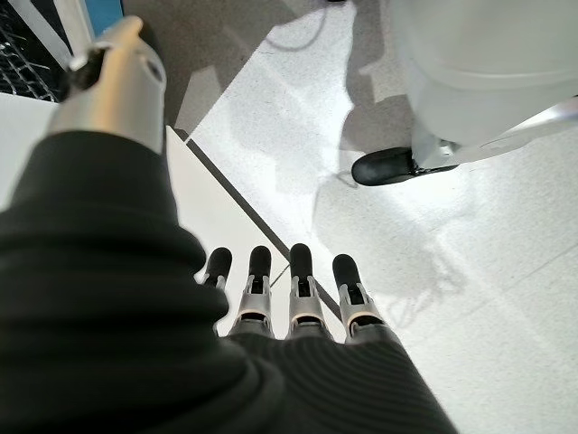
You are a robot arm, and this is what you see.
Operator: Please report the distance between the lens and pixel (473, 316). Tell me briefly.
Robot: It's about 0.542 m away.
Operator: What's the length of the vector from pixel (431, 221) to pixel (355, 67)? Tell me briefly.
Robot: Somewhere around 0.332 m.
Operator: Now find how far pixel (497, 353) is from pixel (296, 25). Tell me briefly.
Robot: Around 0.734 m.
